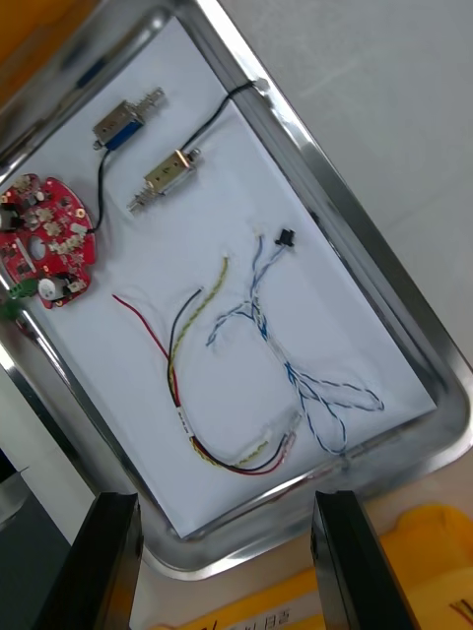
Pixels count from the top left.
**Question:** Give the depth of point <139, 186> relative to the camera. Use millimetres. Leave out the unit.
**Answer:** 264

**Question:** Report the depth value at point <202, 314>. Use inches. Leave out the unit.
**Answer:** 10.6

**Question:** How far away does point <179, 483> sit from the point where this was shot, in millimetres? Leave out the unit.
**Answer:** 294

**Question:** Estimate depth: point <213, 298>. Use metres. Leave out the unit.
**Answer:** 0.267

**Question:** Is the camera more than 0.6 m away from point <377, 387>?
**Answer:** Nope

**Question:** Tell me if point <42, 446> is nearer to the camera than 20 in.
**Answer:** Yep

